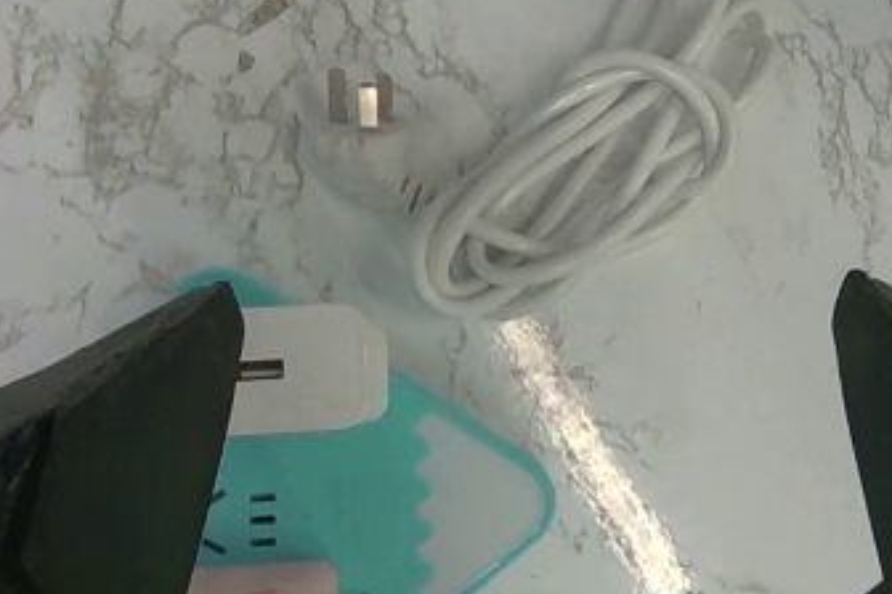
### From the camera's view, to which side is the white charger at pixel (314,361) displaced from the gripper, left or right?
Left.

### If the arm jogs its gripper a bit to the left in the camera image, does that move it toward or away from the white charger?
Toward.

